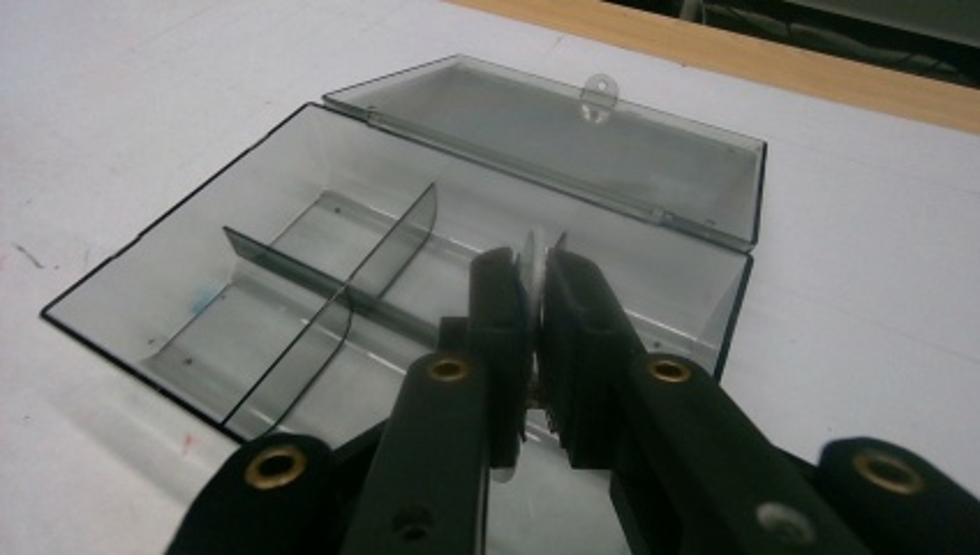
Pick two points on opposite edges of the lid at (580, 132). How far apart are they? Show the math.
Actual size ≈ 20.5 cm
Edge pixels: (407, 71), (758, 196)
Size in the image = √((758 - 407)² + (196 - 71)²) = 373 px
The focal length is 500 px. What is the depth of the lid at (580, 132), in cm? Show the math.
Depth = focal length × actual size / size in the image = 500 × 20.5 / 373 = 27.5 cm
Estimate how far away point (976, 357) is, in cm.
18.8
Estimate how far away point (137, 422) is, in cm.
17.3
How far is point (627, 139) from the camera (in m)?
0.264
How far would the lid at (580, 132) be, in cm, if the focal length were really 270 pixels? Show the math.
Depth = focal length × actual size / size in the image = 270 × 20.5 / 373 = 14.8 cm
